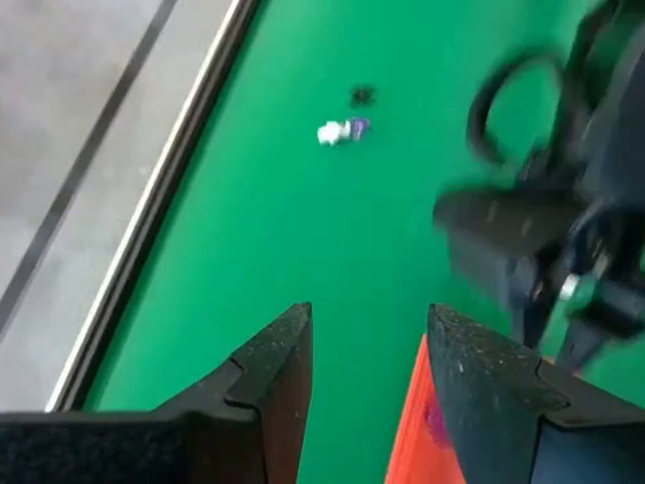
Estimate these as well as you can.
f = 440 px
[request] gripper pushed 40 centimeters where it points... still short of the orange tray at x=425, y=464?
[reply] No.
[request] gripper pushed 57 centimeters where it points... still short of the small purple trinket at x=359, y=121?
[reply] No.
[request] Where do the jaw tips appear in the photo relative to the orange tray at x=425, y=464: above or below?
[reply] Above.
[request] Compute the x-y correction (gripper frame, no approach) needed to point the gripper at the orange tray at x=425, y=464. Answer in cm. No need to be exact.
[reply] 7 to the right / 23 down
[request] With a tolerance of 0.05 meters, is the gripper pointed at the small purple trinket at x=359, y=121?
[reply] Yes.
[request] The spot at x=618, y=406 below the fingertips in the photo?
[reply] Yes.
